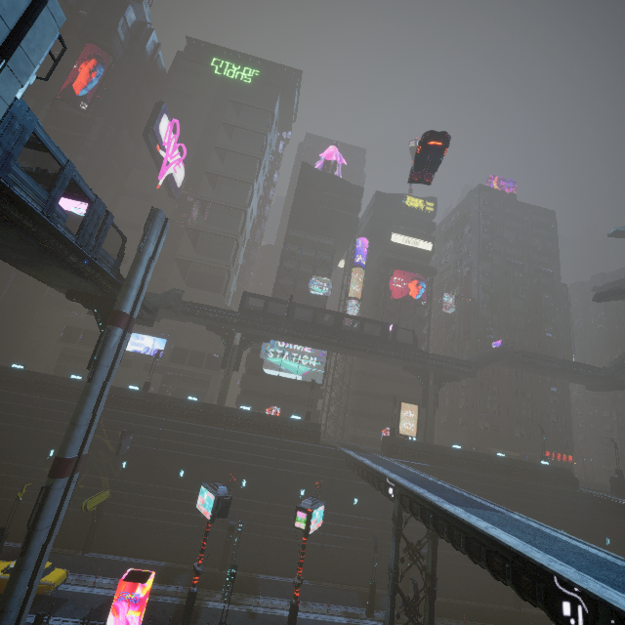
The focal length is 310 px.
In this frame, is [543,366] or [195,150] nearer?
[543,366]

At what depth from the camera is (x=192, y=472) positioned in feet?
102

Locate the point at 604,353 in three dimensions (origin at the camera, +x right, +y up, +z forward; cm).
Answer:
(7224, -1001, 7719)

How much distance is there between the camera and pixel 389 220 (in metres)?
55.8

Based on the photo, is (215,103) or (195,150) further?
(215,103)

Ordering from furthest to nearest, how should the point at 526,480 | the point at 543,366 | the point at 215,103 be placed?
1. the point at 215,103
2. the point at 543,366
3. the point at 526,480

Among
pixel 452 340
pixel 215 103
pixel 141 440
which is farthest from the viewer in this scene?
pixel 215 103

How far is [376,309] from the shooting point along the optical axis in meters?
51.6

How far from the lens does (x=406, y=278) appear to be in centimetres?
5103

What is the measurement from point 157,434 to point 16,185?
25.8 metres

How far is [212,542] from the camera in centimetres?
2966

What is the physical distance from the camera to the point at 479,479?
115 feet

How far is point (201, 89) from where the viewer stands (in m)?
62.6

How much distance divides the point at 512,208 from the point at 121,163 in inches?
3106

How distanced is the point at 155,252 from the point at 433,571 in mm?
28768

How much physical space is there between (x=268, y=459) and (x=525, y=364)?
35.7 metres

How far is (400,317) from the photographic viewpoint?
51906mm

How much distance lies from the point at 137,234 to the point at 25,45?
46.6 m

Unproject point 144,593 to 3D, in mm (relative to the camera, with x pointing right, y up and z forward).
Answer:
(-12845, -21408, 23828)

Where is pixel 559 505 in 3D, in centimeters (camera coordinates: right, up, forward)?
(2833, -2216, 3591)

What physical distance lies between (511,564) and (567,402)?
5433 cm

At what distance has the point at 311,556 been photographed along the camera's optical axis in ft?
101

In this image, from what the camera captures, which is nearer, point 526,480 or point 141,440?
point 141,440
